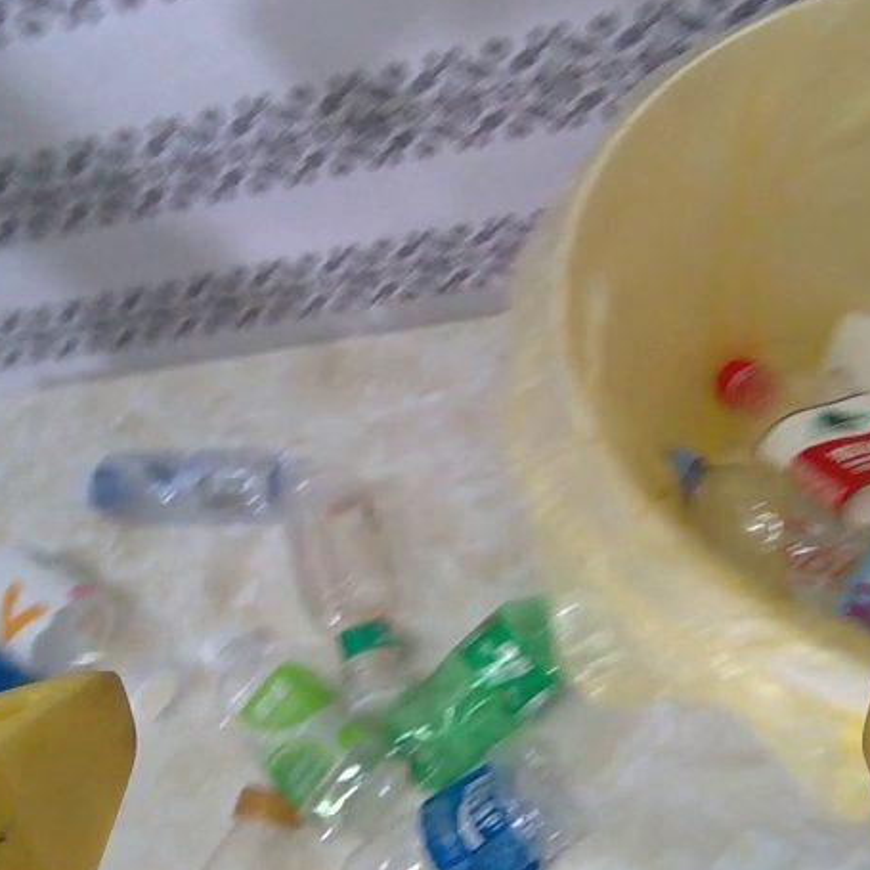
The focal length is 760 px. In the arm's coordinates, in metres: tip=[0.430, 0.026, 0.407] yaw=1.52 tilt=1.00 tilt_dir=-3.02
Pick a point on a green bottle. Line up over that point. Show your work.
Green bottle: at (501, 674)
Where the gripper would land: (676, 823)
Offset right in the image ~ -0.085 m
Offset up in the image ~ 0.077 m
Image right, in the arm's axes = (cos(yaw), sin(yaw)) = (cos(1.52), sin(1.52)) = (0.051, 0.999)
Image up, in the arm's axes = (-sin(yaw), cos(yaw)) = (-0.999, 0.051)
Move = offset right * image right + offset up * image up = -0.085 * (0.051, 0.999) + 0.077 * (-0.999, 0.051) = (-0.081, -0.081) m
Target = tip + move = (0.430, 0.026) + (-0.081, -0.081) = (0.349, -0.055) m
Length of the move = sqrt((-0.081)**2 + (-0.081)**2) = 0.115 m
Lined up before the move (within 0.02 m)? 0.115 >= 0.02, so no
